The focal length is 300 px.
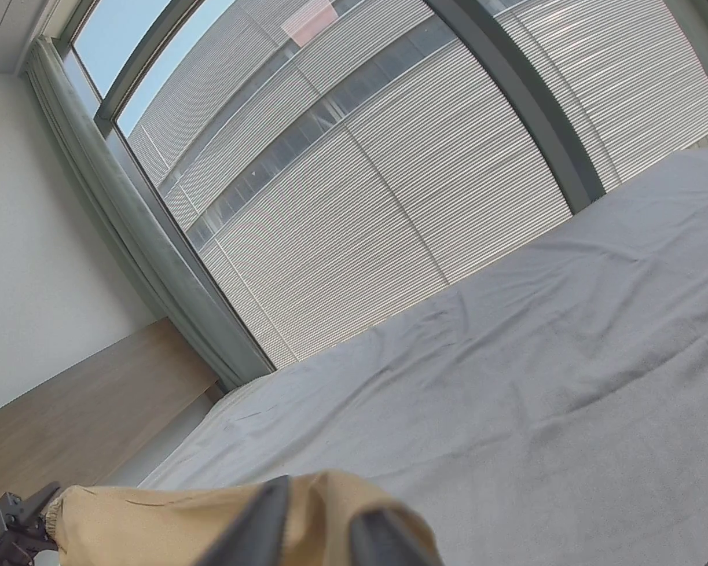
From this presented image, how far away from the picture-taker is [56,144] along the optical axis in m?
1.112

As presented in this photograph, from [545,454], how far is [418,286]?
2.874 ft

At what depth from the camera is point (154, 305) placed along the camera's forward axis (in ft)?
4.000

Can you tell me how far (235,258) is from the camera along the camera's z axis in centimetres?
125.5

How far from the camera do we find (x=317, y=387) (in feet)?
2.429

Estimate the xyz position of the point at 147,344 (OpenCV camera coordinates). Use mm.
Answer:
(-874, 246, 1075)

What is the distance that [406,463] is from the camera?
323 mm

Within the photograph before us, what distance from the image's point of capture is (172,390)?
40.95 inches

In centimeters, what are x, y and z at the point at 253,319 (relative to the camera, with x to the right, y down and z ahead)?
(-45.3, 15.9, 129.6)

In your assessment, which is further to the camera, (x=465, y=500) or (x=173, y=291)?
(x=173, y=291)

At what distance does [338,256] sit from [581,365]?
3.029 ft

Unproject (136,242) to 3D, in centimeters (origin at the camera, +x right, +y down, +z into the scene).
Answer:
(-94.7, -20.3, 111.7)

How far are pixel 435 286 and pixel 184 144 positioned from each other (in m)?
1.239

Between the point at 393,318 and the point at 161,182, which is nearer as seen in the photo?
the point at 393,318

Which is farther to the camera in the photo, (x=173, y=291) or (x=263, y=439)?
(x=173, y=291)

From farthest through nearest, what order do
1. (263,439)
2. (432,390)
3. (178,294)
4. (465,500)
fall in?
(178,294) > (263,439) > (432,390) > (465,500)

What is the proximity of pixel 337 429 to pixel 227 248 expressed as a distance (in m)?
1.025

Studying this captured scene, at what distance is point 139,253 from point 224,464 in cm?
103.2

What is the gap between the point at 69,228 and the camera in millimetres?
1059

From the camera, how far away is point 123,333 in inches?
42.18

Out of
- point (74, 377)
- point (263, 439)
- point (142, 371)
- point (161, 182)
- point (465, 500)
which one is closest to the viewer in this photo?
point (465, 500)

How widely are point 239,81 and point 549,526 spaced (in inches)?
58.49

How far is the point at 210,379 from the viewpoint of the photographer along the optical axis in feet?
4.033
